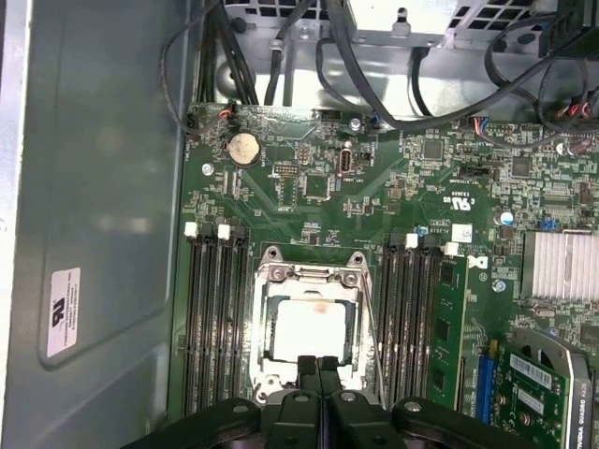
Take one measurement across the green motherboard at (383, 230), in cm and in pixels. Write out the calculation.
Physical size ≈ 17.5 cm
Edge pixels: (383, 127), (383, 397)
Size in the image = 397 - 127 = 270 px
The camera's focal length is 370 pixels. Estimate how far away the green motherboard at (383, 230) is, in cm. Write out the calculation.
Distance from the camera = focal length × physical size / size in the image = 370 × 17.5 / 270 = 24.0 cm
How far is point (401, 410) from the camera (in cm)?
10.6
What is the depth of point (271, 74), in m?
0.259
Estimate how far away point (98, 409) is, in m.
0.165
